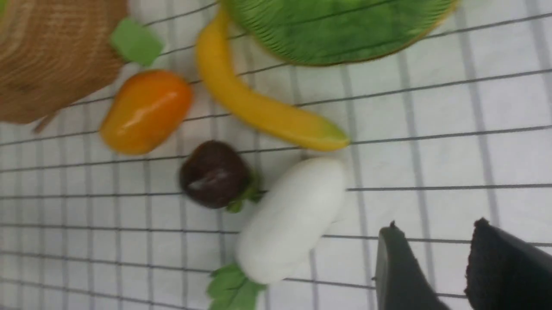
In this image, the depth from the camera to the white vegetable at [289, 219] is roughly 31 centimeters.
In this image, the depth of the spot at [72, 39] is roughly 40 centimeters.
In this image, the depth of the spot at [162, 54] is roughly 43 centimeters.
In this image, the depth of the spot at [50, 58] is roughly 40 centimeters.
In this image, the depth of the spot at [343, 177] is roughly 32 centimeters.
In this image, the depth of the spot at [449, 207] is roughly 30 centimeters.
